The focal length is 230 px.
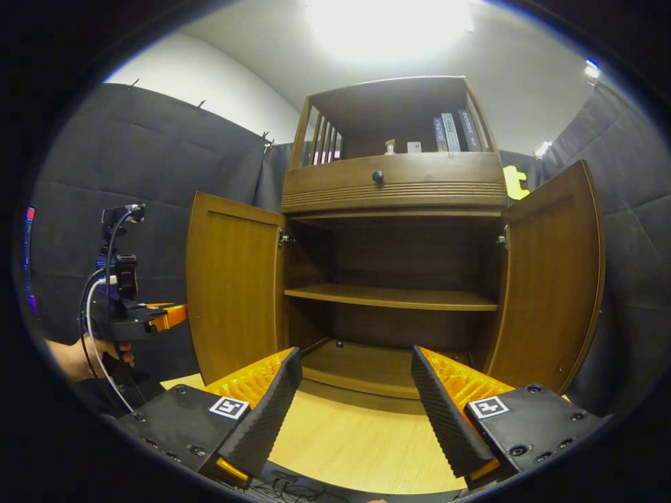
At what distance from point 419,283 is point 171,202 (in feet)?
3.76

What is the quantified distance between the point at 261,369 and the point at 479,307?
0.46 meters

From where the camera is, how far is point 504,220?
37.0 cm

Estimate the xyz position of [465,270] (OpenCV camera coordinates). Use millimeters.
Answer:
(446, 74, 685)

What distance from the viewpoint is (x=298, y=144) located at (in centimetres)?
65.9

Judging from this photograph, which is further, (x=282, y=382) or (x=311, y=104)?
(x=311, y=104)

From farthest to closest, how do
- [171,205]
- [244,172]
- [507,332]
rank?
1. [244,172]
2. [171,205]
3. [507,332]

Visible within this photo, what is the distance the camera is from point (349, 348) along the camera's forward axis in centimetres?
78.2

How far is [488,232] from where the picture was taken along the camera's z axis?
507 millimetres

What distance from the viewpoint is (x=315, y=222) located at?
2.139 feet

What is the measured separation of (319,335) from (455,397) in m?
0.78

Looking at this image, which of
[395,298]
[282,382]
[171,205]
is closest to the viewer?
[282,382]

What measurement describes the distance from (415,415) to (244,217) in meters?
0.73

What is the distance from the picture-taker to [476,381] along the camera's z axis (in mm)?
78

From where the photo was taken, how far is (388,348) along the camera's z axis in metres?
0.78

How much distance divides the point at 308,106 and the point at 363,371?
108.0 centimetres

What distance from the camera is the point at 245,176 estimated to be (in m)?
1.22

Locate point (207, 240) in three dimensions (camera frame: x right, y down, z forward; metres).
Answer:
(-0.253, -0.025, 0.392)

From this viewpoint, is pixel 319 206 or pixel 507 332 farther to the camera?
pixel 319 206

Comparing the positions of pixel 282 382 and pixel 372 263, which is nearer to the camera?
pixel 282 382

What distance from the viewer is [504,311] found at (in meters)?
0.34

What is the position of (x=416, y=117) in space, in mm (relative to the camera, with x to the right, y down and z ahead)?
(312, -631, 728)

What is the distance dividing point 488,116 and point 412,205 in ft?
5.34
